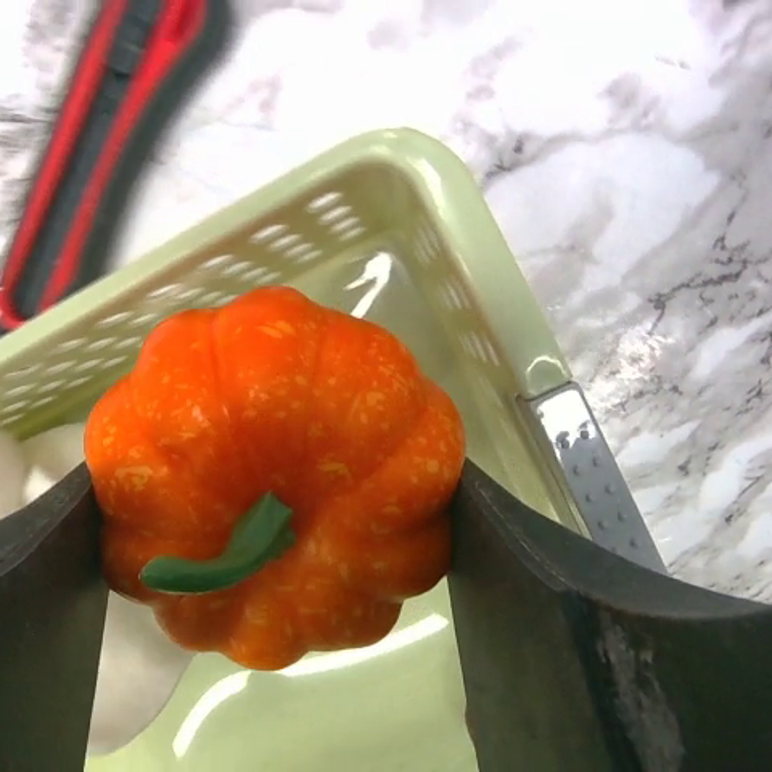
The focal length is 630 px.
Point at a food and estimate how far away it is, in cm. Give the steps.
Pixel: (274, 451)
Opposite edges: (157, 617), (396, 339)
Apparent size = √((396 - 157)² + (617 - 339)²) = 367 px
Real size ≈ 7.0 cm
Depth = focal length · real size / apparent size = 630 · 7.0 / 367 = 12.0 cm
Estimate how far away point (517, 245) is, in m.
0.204
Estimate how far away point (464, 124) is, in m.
0.202
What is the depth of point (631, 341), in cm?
20.3
